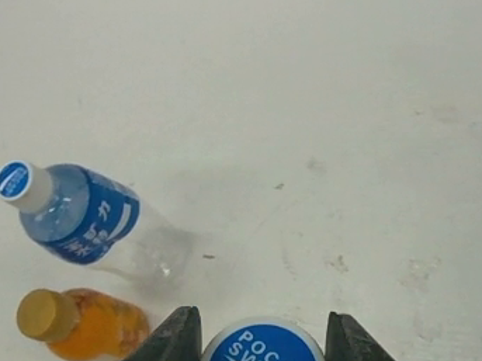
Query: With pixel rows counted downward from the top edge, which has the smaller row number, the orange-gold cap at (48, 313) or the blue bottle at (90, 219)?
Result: the blue bottle
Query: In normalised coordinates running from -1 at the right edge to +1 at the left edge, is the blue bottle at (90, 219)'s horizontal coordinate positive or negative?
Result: positive
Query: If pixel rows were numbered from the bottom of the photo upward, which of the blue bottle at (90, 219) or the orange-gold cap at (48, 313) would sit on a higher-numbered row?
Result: the blue bottle
